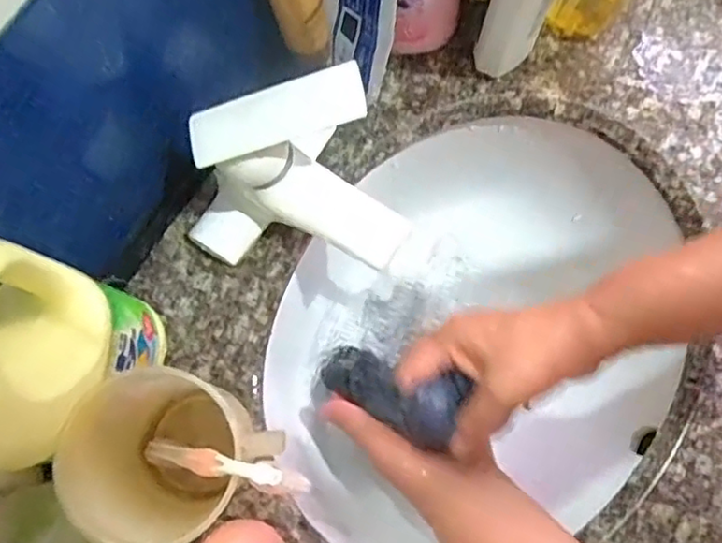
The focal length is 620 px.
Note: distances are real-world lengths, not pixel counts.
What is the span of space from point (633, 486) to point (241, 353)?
27.9cm

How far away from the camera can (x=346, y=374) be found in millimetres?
524

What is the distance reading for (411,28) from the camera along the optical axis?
1.446 ft

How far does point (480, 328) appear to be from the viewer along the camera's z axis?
1.236 feet

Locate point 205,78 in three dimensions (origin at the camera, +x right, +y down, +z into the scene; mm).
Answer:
(-111, -138, 446)

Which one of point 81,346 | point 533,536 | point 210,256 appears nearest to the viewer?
point 81,346

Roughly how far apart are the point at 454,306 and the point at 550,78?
0.698ft

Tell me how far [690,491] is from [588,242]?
0.763 ft

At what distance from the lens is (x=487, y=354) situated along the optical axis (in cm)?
36.7

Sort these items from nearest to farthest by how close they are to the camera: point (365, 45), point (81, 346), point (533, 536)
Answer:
point (81, 346)
point (533, 536)
point (365, 45)

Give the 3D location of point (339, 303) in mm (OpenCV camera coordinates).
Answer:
(-20, 30, 581)

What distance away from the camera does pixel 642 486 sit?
0.413 m

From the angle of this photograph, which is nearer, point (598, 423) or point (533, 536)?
point (533, 536)

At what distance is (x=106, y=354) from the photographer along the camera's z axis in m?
0.331

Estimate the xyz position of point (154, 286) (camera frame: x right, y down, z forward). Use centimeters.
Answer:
(-14.7, 1.1, 44.6)

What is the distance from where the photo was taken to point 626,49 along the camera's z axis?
0.479 m

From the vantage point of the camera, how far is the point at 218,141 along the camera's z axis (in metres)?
0.365

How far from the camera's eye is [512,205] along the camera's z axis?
22.65 inches

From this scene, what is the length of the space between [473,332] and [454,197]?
23.2 cm

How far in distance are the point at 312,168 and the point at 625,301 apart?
20.9 centimetres

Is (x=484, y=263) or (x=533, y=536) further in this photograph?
(x=484, y=263)

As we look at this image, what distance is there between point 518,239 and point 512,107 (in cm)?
14.4

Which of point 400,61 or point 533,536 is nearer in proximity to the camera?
point 533,536
